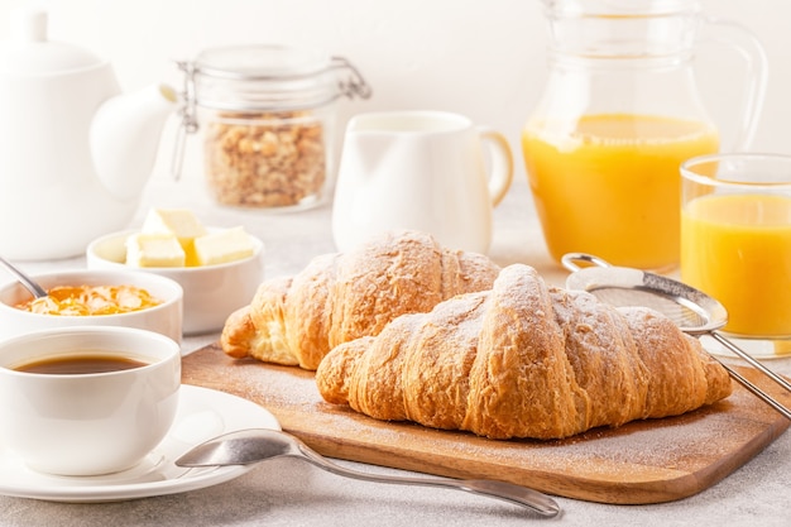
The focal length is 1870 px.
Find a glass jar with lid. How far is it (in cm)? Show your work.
Position in the image: (267, 121)
Endpoints: (262, 46), (272, 207)
Apparent size = sqrt((272 - 262)^2 + (207 - 46)^2) = 161 px
Real size: about 9.3 cm
Depth = focal length * real size / apparent size = 1870 * 9.3 / 161 = 108.0 cm
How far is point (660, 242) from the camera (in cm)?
94.5
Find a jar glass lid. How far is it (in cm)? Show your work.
Position in the image: (260, 62)
Endpoints: (195, 62), (330, 62)
Apparent size = 330 - 195 = 135 px
Real size: about 8.0 cm
Depth = focal length * real size / apparent size = 1870 * 8.0 / 135 = 110.8 cm
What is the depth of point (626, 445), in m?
0.718
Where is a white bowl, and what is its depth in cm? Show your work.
Position in the image: (195, 281)
Endpoints: (86, 252), (252, 297)
Apparent size = sqrt((252 - 86)^2 + (297 - 252)^2) = 172 px
Real size: about 8.0 cm
Depth = focal length * real size / apparent size = 1870 * 8.0 / 172 = 87.0 cm
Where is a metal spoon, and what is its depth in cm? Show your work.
Position in the image: (293, 448)
Endpoints: (183, 455), (559, 508)
Apparent size = sqrt((559 - 183)^2 + (508 - 455)^2) = 380 px
Real size: about 14.1 cm
Depth = focal length * real size / apparent size = 1870 * 14.1 / 380 = 69.4 cm
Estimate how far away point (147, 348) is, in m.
0.715
